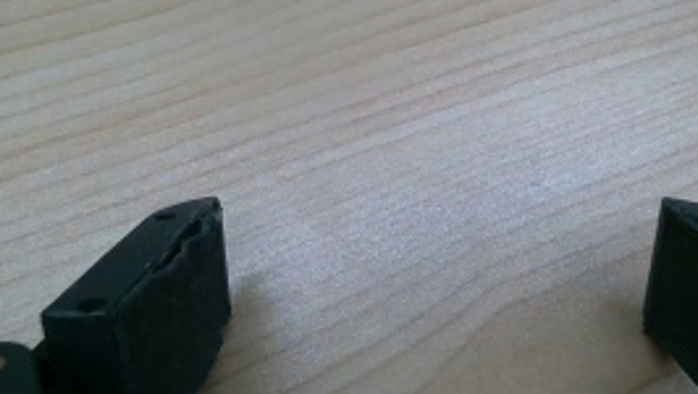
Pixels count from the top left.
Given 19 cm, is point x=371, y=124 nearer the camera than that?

Yes

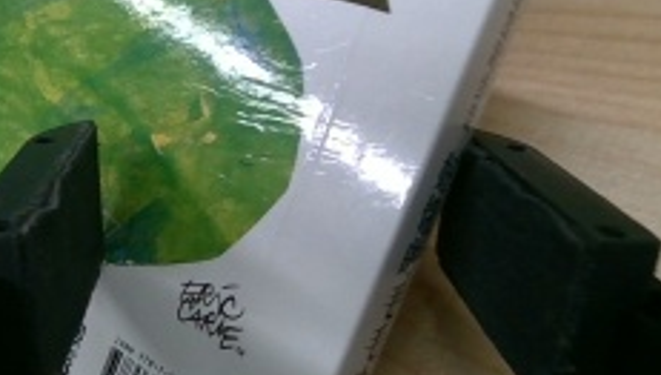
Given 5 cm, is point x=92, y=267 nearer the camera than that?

No

